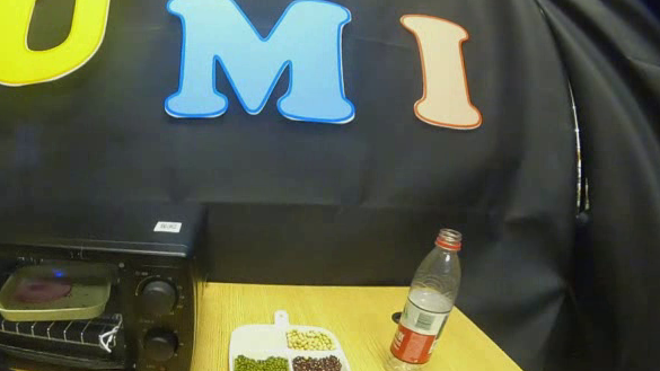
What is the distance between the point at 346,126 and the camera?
66.1 cm

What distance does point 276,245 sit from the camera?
643 millimetres

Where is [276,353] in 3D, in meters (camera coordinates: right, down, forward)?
(-0.057, 0.240, 0.413)

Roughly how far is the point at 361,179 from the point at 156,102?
395 mm

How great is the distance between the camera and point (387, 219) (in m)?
0.694

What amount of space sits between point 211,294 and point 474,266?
0.566 meters

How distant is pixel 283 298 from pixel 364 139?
0.359 metres

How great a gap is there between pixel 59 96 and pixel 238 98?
33.0 centimetres

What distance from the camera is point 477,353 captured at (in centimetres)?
50.4

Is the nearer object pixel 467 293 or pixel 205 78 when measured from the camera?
pixel 205 78

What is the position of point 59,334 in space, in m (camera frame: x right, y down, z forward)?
(-0.283, 0.176, 0.275)

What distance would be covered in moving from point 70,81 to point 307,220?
1.724 ft

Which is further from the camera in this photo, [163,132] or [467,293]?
[467,293]

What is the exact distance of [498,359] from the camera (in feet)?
1.601

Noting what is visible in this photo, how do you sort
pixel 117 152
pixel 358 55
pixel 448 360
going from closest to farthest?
1. pixel 448 360
2. pixel 117 152
3. pixel 358 55

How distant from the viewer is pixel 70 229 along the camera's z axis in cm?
32.3

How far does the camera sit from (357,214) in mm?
677

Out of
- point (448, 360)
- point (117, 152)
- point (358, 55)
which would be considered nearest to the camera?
point (448, 360)

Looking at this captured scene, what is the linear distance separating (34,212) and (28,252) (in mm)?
161

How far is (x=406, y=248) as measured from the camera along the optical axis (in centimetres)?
71.1

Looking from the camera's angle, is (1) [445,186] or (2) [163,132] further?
(1) [445,186]

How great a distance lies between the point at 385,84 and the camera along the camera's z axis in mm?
682

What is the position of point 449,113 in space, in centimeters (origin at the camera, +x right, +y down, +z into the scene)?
(25.7, -17.5, 71.6)
